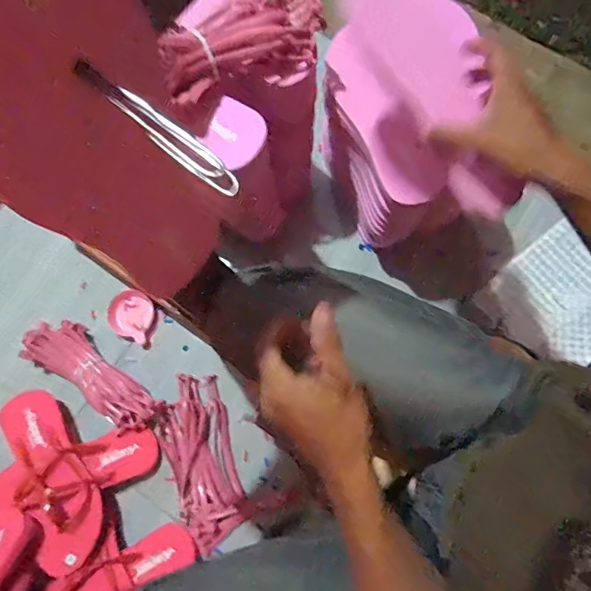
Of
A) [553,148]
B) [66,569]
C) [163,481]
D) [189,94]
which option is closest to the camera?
[553,148]

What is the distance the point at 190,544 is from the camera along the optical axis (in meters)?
0.65

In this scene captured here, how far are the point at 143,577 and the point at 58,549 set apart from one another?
0.377 feet

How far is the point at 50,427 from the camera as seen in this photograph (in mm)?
652

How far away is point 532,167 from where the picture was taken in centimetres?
37.9

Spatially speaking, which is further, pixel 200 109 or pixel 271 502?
pixel 271 502

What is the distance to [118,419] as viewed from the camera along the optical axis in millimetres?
661

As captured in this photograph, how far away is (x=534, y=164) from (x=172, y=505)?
62.9cm

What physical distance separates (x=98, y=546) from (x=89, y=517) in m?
0.04

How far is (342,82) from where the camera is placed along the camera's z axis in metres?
0.56

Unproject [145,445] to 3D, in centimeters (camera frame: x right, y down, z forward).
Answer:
(-22.2, 22.2, 68.7)

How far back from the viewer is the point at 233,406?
69.6 cm

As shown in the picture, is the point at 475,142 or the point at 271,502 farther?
the point at 271,502

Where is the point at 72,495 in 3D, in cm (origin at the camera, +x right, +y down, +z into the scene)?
(-30.1, 27.0, 62.3)

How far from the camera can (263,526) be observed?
0.66 m

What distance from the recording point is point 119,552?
622mm

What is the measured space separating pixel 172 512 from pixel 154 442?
0.10 meters

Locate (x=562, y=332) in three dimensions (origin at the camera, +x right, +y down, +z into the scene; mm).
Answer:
(408, 57, 706)

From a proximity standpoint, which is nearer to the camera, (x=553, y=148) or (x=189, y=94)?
(x=553, y=148)

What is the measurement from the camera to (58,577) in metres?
0.58

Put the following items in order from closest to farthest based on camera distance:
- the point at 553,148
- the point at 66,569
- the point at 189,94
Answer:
1. the point at 553,148
2. the point at 189,94
3. the point at 66,569

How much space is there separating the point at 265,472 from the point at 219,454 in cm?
7.4

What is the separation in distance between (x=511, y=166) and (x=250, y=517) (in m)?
0.56
